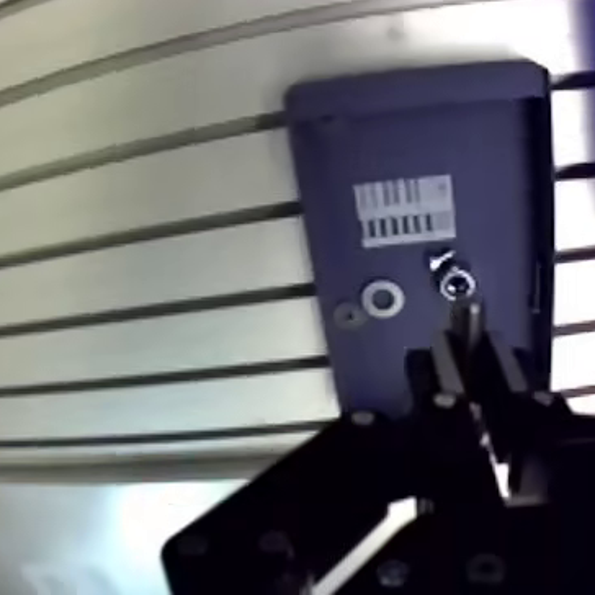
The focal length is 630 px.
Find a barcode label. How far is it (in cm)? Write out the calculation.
Pixel: (402, 210)
Opposite edges: (357, 215), (453, 206)
Span in pixels = √((453 - 357)² + (215 - 206)²) = 96 px
Actual span ≈ 5.1 cm
Distance from the camera = focal length · actual span / span in pixels = 630 · 5.1 / 96 = 33.5 cm
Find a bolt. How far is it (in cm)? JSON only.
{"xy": [455, 280], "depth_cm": 34.3}
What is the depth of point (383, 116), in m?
0.306
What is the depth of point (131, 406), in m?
0.407
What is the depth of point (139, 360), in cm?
38.8
